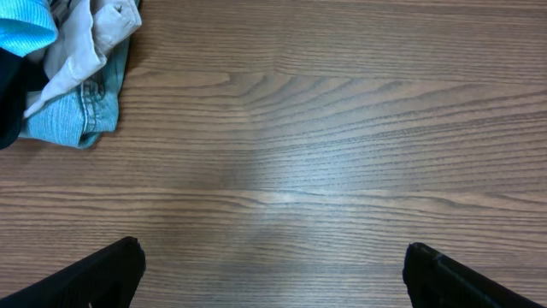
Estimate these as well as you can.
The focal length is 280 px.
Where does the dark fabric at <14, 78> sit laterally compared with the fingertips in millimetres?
201 millimeters to the left.
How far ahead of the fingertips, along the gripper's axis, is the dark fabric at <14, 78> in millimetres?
About 146 millimeters.
